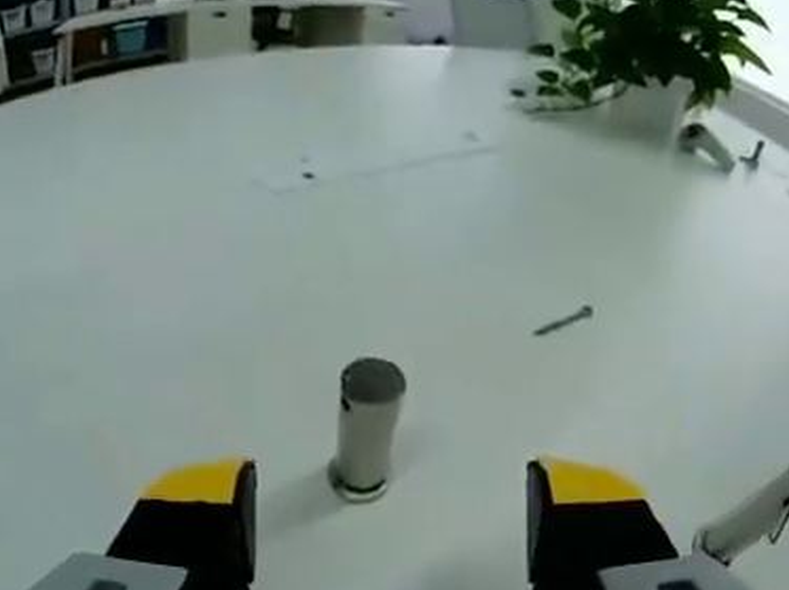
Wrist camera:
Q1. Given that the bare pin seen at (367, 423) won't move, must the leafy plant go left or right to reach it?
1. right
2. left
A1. 2.

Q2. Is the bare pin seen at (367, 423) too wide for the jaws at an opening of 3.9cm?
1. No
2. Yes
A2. 1.

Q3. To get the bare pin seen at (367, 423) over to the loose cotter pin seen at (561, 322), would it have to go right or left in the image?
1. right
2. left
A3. 1.

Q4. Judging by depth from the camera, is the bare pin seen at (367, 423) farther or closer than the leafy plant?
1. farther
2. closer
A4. 2.

